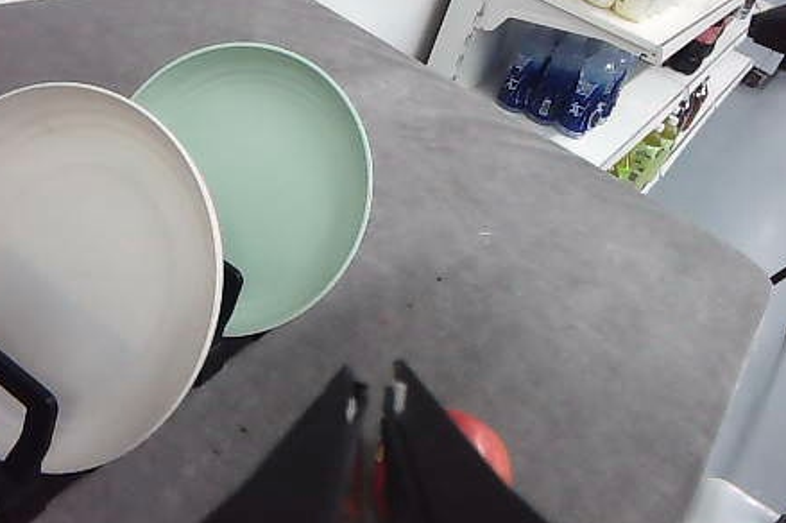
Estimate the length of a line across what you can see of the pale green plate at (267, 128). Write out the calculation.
True size ≈ 19.7 cm
Edges: (221, 45), (320, 296)
Apparent size = √((320 - 221)² + (296 - 45)²) = 270 px
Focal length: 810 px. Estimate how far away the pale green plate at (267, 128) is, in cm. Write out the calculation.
Depth = focal length × true size / apparent size = 810 × 19.7 / 270 = 59.1 cm
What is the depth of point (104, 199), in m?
0.454
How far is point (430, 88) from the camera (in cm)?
104.8
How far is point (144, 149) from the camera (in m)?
0.438
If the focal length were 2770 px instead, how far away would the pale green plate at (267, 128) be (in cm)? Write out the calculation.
Depth = focal length × true size / apparent size = 2770 × 19.7 / 270 = 202.1 cm
